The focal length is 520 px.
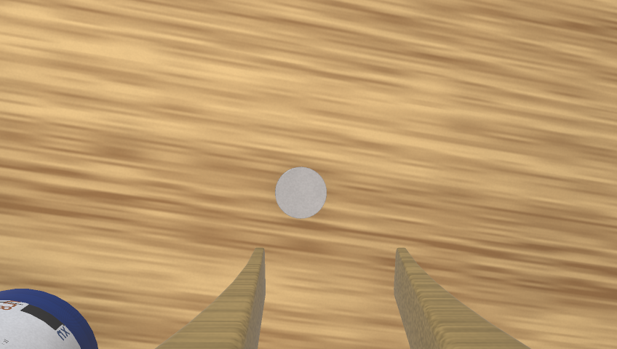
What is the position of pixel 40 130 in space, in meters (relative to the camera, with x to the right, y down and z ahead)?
(-0.101, -0.017, 0.196)

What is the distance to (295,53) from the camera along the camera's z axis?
0.666ft

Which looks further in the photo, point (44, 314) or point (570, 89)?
point (570, 89)

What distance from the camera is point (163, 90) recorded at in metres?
0.199

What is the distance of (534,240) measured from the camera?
0.217 meters

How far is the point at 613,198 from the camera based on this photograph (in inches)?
8.64

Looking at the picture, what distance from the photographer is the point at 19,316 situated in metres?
0.173

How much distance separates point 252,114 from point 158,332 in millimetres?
94

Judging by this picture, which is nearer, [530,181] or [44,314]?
[44,314]

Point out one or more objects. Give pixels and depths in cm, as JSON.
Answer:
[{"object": "coin", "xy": [300, 193], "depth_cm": 20.4}]

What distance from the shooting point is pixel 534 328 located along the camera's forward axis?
0.720ft

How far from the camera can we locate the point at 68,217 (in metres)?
0.198

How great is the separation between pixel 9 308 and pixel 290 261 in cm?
10.0

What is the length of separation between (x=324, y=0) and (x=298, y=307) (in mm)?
123

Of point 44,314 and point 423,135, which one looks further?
point 423,135

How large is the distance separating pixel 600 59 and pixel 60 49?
8.49 inches

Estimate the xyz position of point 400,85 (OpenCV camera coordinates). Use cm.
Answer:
(3.7, -3.6, 20.8)

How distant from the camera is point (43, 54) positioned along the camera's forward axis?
194mm
